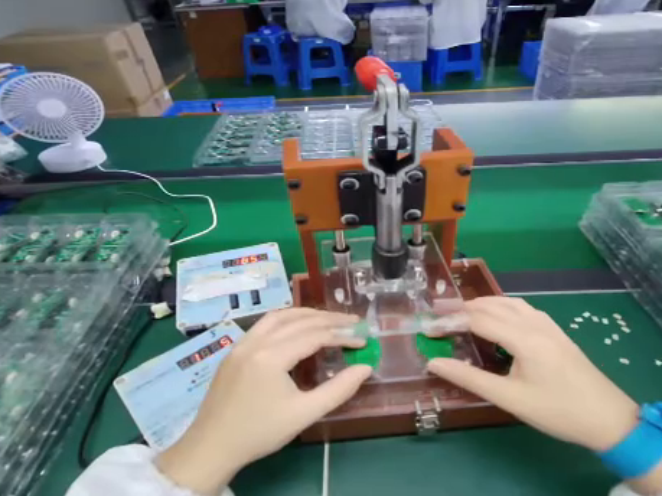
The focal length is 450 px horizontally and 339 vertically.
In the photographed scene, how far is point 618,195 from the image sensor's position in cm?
52.7

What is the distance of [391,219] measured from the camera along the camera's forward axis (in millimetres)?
272

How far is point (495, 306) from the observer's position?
0.353 metres

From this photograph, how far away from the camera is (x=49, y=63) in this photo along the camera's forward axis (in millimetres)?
1697

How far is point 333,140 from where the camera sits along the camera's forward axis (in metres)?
0.904

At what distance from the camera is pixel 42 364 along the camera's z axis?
1.383ft

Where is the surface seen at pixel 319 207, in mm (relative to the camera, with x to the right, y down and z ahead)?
(-8, -38, 305)

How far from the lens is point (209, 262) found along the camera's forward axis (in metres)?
0.536

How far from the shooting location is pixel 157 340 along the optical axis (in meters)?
0.507

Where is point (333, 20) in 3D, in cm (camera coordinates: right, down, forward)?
(1.0, -213.9, 289.1)

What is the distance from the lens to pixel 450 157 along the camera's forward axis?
285 mm
